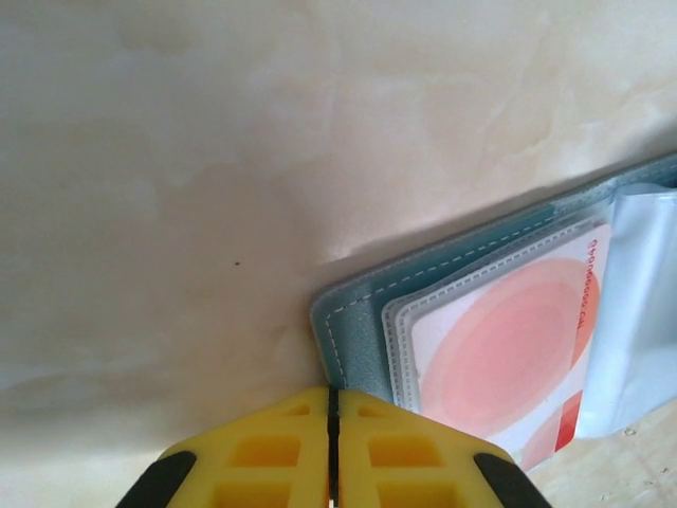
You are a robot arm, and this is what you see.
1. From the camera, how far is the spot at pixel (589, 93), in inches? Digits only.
3.3
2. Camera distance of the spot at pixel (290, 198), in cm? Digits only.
7.1
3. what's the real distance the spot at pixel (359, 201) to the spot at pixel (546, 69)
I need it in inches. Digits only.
1.7
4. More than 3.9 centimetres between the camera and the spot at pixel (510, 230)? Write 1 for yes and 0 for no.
1
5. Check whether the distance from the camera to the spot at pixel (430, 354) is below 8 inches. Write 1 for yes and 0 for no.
1
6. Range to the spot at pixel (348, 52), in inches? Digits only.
2.5
